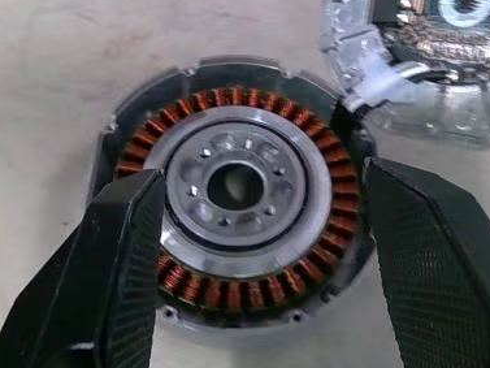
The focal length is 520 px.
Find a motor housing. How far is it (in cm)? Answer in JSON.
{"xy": [233, 199], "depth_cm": 16.5}
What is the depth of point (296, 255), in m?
0.150
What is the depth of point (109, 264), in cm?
6.9
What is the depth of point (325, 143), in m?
0.170
